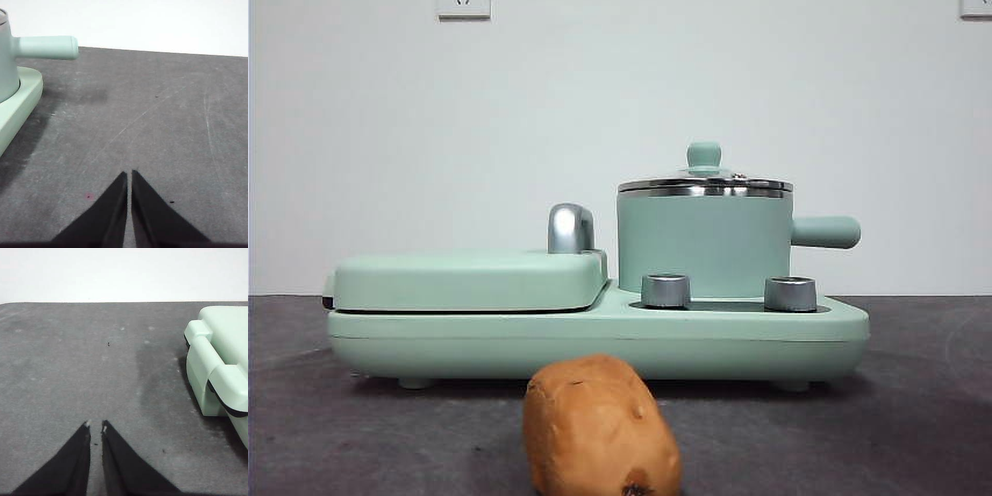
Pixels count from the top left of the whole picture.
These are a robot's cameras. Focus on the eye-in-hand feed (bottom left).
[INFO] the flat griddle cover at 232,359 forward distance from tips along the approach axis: 5.2 inches
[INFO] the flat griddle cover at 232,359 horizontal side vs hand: right
